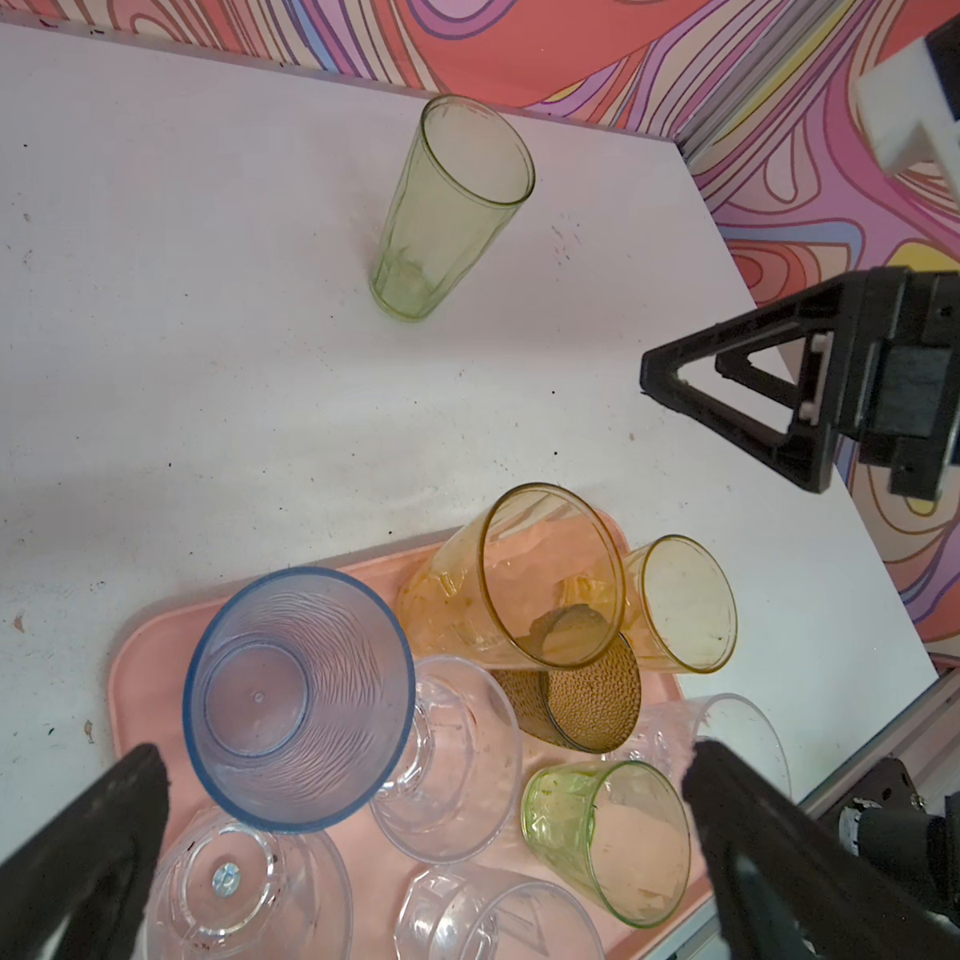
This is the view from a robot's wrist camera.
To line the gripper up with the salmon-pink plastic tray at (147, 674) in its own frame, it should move 5.9 inches to the left and 5.4 inches down.
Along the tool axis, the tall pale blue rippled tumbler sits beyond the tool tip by 6.8 inches.
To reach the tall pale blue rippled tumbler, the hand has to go left.
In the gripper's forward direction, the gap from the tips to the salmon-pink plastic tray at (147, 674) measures 6.1 inches.
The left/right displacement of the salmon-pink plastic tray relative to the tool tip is 5.9 inches to the left.
